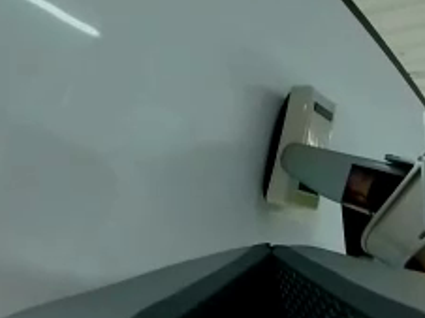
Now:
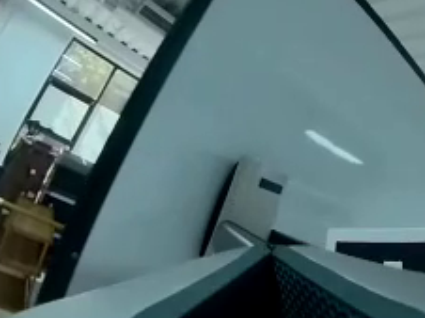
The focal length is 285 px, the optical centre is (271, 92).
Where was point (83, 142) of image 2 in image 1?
hidden
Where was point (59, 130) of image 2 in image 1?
hidden
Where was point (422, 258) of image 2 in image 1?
on the gripper
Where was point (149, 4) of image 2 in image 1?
out of view
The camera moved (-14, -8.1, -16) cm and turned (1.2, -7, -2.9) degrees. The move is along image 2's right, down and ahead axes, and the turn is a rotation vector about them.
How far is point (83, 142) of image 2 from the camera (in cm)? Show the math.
Match in image 1: hidden, so can't triangulate
Depth by eye ≈ 419.4 cm
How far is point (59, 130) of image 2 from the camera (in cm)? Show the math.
Match in image 1: hidden, so can't triangulate
Depth by eye ≈ 401.3 cm
